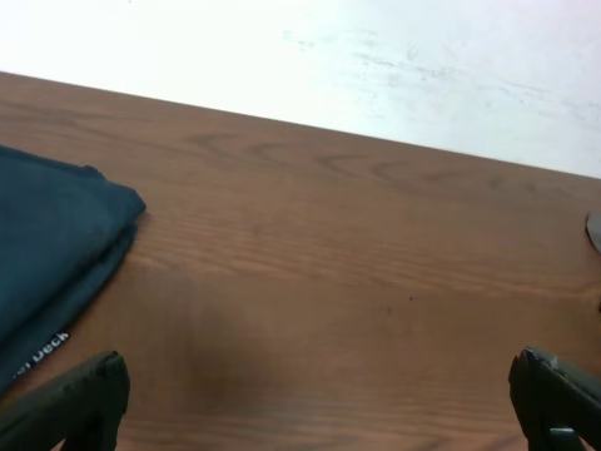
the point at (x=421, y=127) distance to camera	74.5 centimetres.
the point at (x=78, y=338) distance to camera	37.7 centimetres.
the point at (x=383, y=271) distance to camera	52.6 centimetres.
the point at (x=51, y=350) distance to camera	35.8 centimetres.
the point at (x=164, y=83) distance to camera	66.0 centimetres.
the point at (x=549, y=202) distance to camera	75.3 centimetres.
